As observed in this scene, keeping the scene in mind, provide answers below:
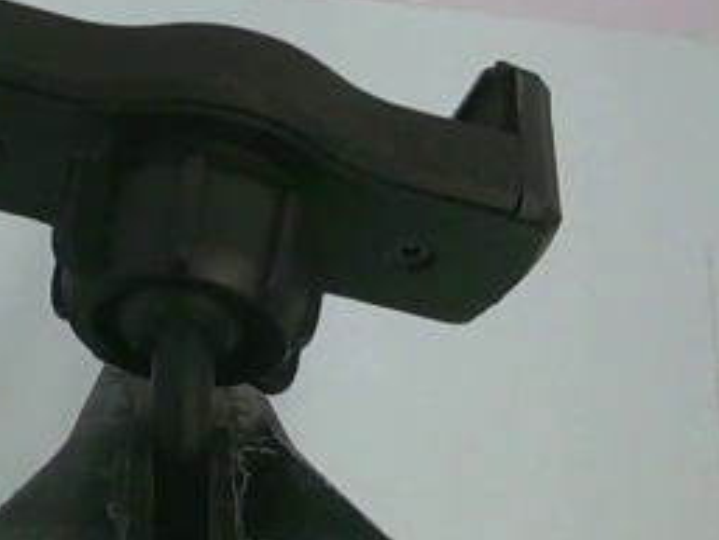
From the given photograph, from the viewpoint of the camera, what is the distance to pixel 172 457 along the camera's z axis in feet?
0.332

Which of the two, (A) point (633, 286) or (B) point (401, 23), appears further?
(B) point (401, 23)

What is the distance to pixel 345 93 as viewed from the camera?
122mm

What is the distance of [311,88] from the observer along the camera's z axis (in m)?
0.120

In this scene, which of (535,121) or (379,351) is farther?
(379,351)

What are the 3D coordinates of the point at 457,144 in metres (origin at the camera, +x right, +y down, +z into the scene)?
(0.011, -0.014, 0.125)

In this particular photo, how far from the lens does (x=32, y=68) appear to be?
114 mm

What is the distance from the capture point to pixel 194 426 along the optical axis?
0.108 meters

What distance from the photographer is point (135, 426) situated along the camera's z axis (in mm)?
109

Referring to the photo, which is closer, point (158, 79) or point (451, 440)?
point (158, 79)

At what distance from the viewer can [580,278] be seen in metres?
0.359

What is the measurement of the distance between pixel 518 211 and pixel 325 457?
0.663 ft

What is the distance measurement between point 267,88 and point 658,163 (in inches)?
11.58

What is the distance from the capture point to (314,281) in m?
0.127

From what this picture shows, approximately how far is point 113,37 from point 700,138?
0.315 m

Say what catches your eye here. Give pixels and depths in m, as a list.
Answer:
- phone stand [208, 138]: 0.117 m

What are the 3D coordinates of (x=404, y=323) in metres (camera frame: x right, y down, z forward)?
(0.013, 0.016, 0.341)
